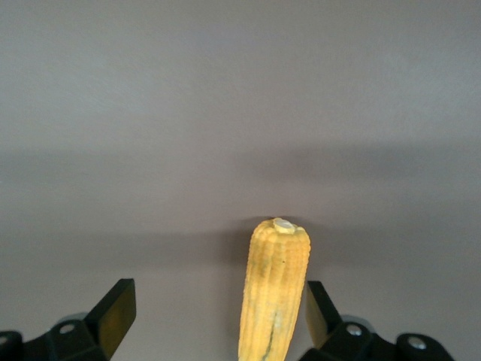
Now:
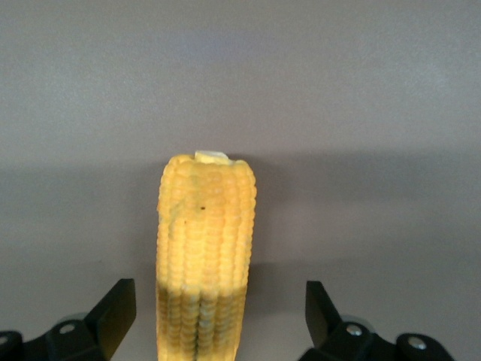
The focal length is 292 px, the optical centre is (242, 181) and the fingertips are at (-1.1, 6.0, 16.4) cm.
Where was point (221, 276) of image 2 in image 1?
[289, 298]
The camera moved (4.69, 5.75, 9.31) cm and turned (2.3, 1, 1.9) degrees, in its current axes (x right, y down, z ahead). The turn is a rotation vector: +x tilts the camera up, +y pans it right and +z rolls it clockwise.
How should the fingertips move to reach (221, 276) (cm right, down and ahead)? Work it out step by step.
Match in image 1: (289, 298)
Lens distortion: small
Corrected for the turn = (289, 298) rotated by (-2.3, -1, -1.9) degrees = (289, 310)
Parallax in x = 289 - 221 = 68 px
Pixels from centre = 289 - 242 = 47 px
Depth = (focal length * move right - pixels from centre * move ahead) / parallax = (292 * 4.69 - 47 * 9.31) / 68 = (1369.48 - 437.57) / 68 = 931.91 / 68 = 13.7 cm
Right of the camera = (x - centre x) * depth / focal length = (221 - 242) * 13.7 / 292 = -1.0 cm
Down from the camera = (y - centre y) * depth / focal length = (276 - 181) * 13.7 / 292 = 4.5 cm
Offset = (right, down, depth) - fingertips = (-1.0, 4.5, 13.7) - (-1.1, 6.0, 16.4) = (0.1, -1.5, -2.7) cm
Is that point where the fingertips would close? maybe
